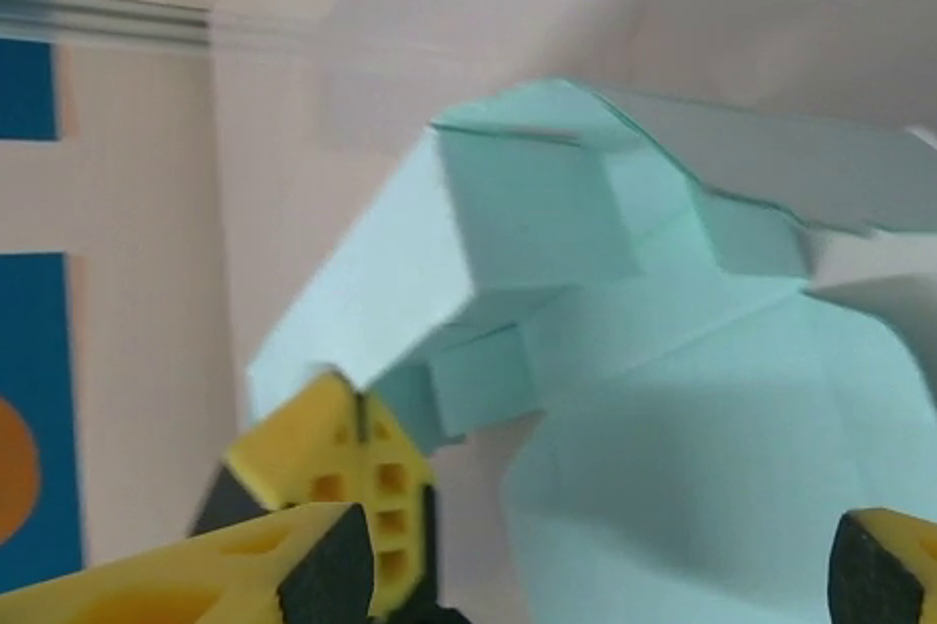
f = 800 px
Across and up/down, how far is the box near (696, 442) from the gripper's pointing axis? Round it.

Right by 3 centimetres; down by 9 centimetres.

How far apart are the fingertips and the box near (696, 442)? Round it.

16 centimetres.

